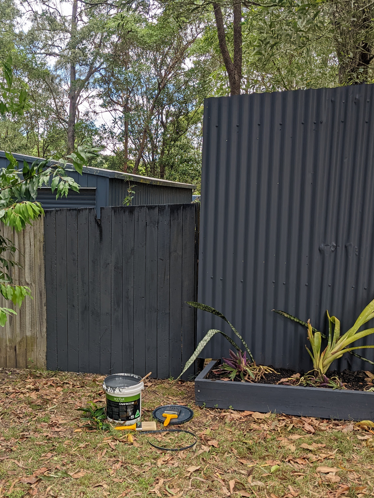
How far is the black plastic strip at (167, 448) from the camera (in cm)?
308.8
